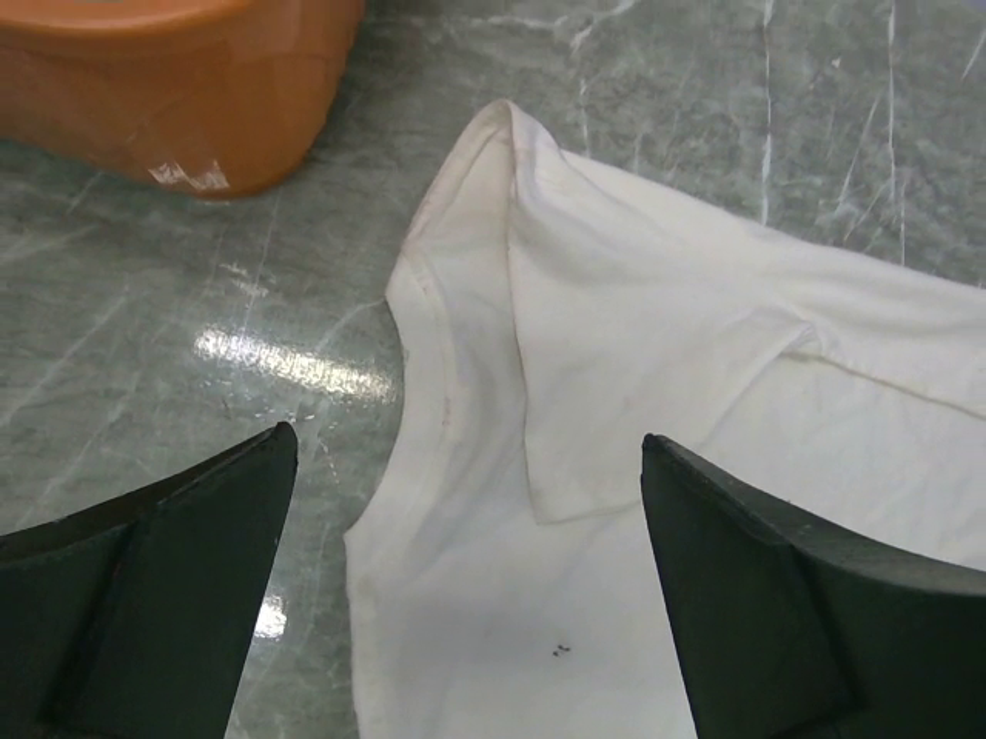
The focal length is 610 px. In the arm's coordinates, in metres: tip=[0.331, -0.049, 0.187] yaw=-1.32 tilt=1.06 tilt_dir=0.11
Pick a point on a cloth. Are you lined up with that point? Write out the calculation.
Cloth: pixel (583, 308)
Going straight down, the gripper lands at: (403, 458)
Gap right in the picture ~ 0.099 m
Gap up in the picture ~ 0.086 m
Picture right, in the arm's axes = (cos(yaw), sin(yaw)) = (cos(-1.32), sin(-1.32)) = (0.248, -0.969)
Picture up, in the arm's axes = (-sin(yaw), cos(yaw)) = (0.969, 0.248)
Move = gap right * picture right + gap up * picture up = 0.099 * (0.248, -0.969) + 0.086 * (0.969, 0.248) = (0.108, -0.075) m
New position = tip + move = (0.331, -0.049) + (0.108, -0.075) = (0.439, -0.124) m
Length of the move = sqrt(0.108**2 + (-0.075)**2) = 0.131 m
Lined up (within 0.02 m)? 0.131 >= 0.02, so no
